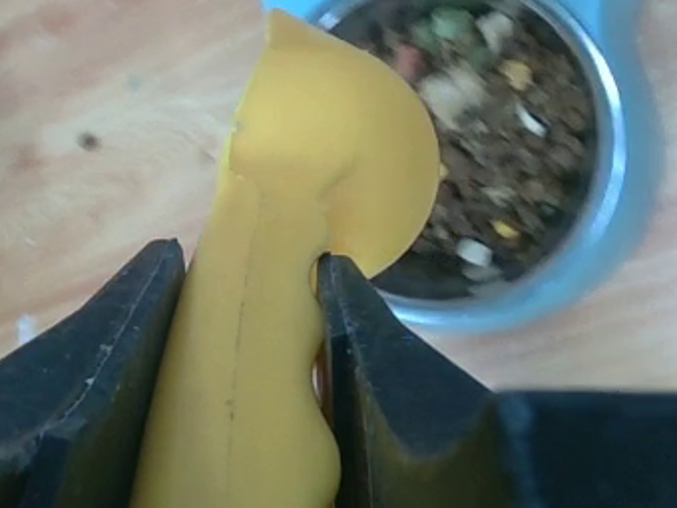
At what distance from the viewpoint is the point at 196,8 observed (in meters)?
0.398

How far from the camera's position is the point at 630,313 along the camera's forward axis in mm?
354

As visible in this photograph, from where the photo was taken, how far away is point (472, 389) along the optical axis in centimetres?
8.8

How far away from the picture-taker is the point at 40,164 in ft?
1.438

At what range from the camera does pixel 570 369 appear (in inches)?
14.37

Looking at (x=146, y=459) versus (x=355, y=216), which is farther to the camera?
(x=355, y=216)

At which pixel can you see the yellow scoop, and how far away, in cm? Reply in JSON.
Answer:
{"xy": [325, 128], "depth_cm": 17.6}

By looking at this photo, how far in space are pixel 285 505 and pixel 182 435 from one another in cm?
1.5

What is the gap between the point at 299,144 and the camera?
170mm

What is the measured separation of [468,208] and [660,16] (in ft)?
0.348

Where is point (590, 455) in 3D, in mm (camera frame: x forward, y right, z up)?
(34, 10, -8)

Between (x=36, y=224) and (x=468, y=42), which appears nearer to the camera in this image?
(x=468, y=42)

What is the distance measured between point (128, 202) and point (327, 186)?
277mm

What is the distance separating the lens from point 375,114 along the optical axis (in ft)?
0.608

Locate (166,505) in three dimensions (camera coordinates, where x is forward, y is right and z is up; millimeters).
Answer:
(94, -19, -27)

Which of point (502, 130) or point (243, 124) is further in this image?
point (502, 130)

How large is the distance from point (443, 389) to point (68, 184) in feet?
1.254

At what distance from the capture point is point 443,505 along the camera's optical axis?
46 millimetres
